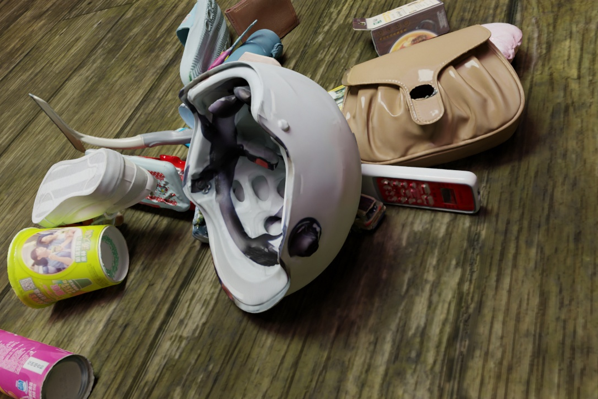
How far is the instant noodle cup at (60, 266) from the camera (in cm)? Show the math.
Opposite edges: (7, 268), (128, 264)
Real size parallel to the image plane: about 16.4 cm
Size in the image = sqrt((128 - 7)^2 + (268 - 264)^2) = 121 px
Focal length: about 510 px
Depth = focal length * real size / size in the image = 510 * 16.4 / 121 = 69.1 cm
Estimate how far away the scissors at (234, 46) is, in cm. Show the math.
Opposite edges: (257, 19), (210, 69)
Real size parallel to the image plane: about 11.9 cm
Size in the image = sqrt((257 - 210)^2 + (69 - 19)^2) = 69 px
Depth = focal length * real size / size in the image = 510 * 11.9 / 69 = 88.0 cm
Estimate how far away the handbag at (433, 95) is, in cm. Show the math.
Opposite edges: (351, 130), (517, 74)
Real size parallel to the image plane: about 20.5 cm
Size in the image = sqrt((517 - 351)^2 + (130 - 74)^2) = 175 px
Depth = focal length * real size / size in the image = 510 * 20.5 / 175 = 59.7 cm
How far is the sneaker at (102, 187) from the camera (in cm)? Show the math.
Opposite edges: (32, 213), (156, 181)
Real size parallel to the image plane: about 17.9 cm
Size in the image = sqrt((156 - 32)^2 + (213 - 181)^2) = 128 px
Depth = focal length * real size / size in the image = 510 * 17.9 / 128 = 71.3 cm
